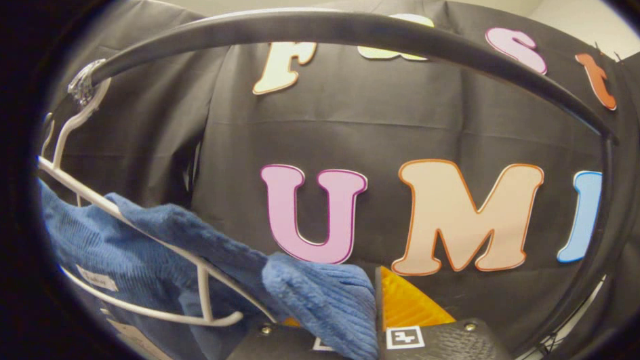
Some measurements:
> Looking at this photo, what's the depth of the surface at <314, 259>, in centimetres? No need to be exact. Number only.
51
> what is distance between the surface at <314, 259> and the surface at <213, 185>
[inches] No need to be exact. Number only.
16
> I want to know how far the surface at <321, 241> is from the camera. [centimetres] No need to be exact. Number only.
50
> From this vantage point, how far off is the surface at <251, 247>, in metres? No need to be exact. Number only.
0.59
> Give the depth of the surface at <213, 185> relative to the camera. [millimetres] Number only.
652
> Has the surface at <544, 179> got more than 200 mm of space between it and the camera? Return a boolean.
True
